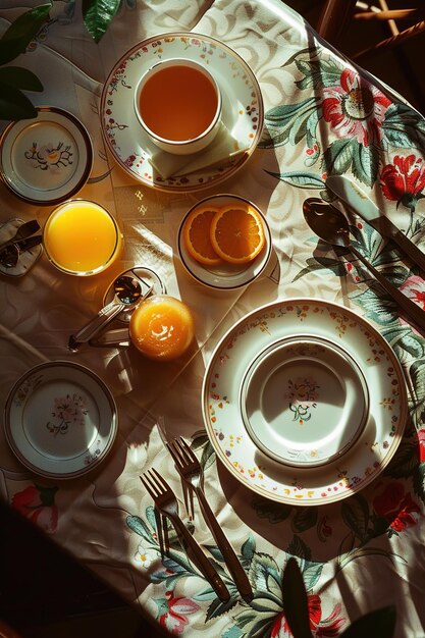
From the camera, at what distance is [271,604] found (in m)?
1.08

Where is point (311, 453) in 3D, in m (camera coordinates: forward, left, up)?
(1.06, -0.16, -0.22)

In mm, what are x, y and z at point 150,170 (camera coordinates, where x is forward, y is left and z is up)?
(1152, 109, 259)

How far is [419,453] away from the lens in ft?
3.52

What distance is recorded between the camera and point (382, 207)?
1120 millimetres

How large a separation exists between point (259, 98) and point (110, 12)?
1.01 ft

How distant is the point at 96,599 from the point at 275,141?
1.36 metres

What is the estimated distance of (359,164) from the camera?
1.13 m

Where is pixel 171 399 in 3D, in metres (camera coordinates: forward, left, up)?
(1.14, 0.07, -0.14)

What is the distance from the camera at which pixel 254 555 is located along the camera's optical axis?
109 cm

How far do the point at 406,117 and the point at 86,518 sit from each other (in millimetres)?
864

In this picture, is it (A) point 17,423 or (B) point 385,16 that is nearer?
(A) point 17,423

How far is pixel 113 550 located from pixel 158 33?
90 cm

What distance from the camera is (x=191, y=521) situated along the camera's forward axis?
111cm

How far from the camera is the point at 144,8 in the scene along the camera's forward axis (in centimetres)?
117

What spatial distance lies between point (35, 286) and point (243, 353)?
15.2 inches

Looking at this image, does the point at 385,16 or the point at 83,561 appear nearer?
the point at 83,561

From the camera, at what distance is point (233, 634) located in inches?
42.0

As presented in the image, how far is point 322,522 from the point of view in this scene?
108 centimetres

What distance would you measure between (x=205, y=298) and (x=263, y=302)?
102 millimetres

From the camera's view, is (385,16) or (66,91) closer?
(66,91)
